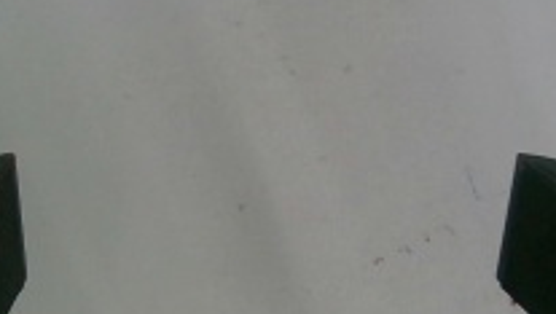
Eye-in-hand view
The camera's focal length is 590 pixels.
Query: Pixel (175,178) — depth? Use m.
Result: 0.21
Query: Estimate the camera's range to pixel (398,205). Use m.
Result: 0.23
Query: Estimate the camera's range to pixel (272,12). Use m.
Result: 0.21
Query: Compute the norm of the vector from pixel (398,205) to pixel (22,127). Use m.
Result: 0.14
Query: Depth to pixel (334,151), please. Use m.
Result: 0.22
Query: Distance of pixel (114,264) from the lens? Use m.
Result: 0.21
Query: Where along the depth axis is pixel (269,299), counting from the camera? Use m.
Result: 0.23
